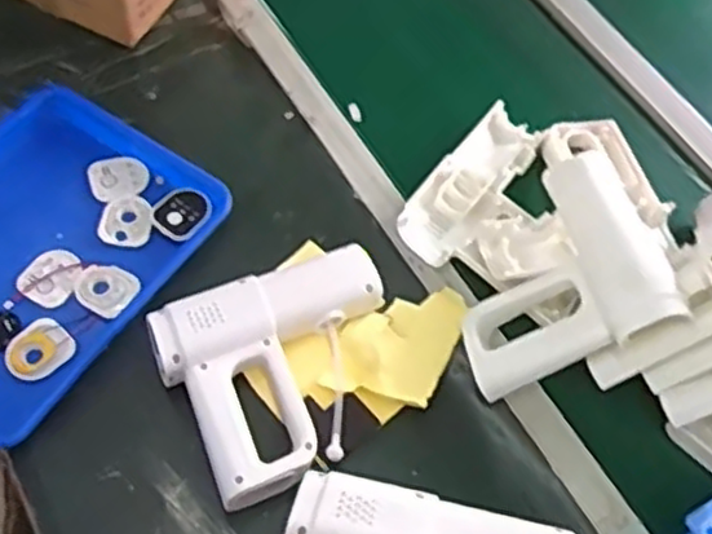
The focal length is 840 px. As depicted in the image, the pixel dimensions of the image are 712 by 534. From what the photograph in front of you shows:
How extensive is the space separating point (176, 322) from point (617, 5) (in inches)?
44.44

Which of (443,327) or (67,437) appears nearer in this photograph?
(67,437)

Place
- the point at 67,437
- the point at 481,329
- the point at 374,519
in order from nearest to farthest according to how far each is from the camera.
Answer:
the point at 374,519 < the point at 67,437 < the point at 481,329

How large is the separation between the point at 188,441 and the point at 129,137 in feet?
1.16

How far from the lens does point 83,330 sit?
0.78 meters

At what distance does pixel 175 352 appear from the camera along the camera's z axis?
27.99 inches

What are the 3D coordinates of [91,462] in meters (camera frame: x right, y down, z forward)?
(-0.229, 0.169, 0.710)

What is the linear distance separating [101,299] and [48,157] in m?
0.18

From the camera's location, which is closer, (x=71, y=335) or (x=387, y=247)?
(x=71, y=335)

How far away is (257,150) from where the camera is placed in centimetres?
92.4

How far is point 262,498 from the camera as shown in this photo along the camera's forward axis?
70.0cm

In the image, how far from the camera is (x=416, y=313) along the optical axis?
32.20 inches

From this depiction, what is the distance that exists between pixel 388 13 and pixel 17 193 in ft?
1.83

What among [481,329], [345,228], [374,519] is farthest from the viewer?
[345,228]

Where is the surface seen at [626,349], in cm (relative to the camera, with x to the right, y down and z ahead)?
(23.0, 7.1, 74.2)

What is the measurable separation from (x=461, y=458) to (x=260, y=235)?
0.966 feet

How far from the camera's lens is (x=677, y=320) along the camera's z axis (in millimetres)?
727

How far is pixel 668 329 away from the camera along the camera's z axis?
2.403ft

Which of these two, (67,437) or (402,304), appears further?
(402,304)

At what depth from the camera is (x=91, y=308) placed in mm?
784

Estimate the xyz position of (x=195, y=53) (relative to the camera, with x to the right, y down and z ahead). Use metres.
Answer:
(-0.190, -0.252, 0.986)

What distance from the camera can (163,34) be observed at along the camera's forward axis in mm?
991

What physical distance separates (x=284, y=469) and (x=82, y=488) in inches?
7.05
